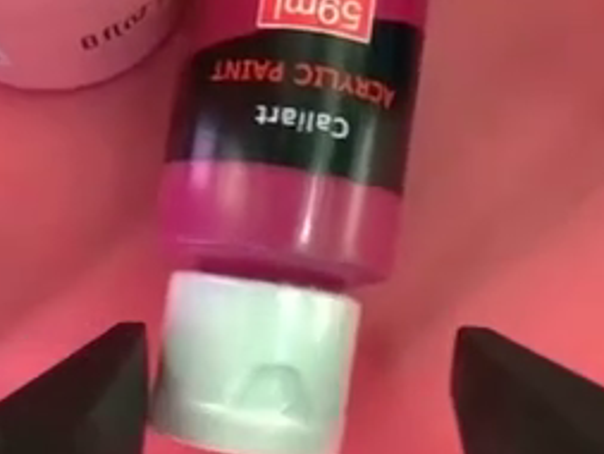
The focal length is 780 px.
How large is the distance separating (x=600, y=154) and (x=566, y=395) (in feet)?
0.205

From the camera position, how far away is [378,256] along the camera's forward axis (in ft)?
0.335

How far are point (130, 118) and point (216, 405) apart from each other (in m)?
0.052

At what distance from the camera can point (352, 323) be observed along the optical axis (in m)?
0.106

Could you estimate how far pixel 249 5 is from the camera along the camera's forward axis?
0.099 m

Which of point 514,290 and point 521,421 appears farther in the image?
point 514,290

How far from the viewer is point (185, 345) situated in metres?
0.100

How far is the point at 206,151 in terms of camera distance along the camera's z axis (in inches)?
3.87

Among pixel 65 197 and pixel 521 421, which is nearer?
pixel 521 421

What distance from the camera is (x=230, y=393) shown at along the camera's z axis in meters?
0.096

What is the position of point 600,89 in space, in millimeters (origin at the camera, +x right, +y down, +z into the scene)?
(50, -23, 135)

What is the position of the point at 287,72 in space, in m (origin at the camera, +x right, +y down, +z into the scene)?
(-0.002, -0.019, 0.097)

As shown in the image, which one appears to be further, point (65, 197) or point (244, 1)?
point (65, 197)

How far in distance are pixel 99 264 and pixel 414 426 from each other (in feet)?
0.188

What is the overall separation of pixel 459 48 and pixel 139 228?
61mm

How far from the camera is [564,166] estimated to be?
13.3cm

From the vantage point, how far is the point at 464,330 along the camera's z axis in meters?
0.107

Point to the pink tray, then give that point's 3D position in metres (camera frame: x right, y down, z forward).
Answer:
(588, 213), at (0.047, -0.002, 0.133)
